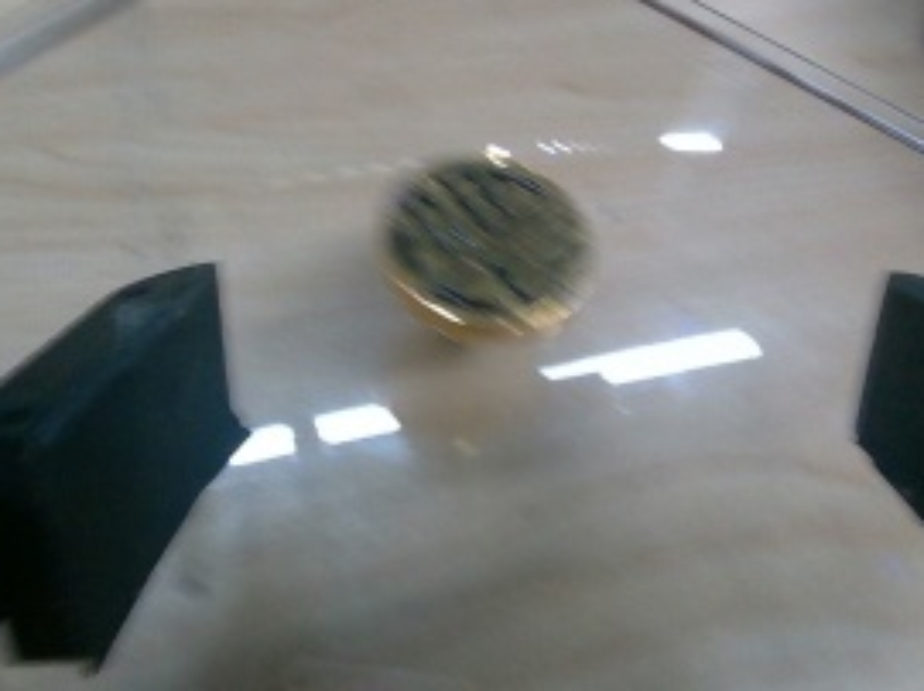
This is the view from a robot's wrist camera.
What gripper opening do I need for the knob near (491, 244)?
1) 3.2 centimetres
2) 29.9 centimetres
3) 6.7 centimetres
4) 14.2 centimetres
1
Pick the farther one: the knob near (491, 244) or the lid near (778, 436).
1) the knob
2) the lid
2
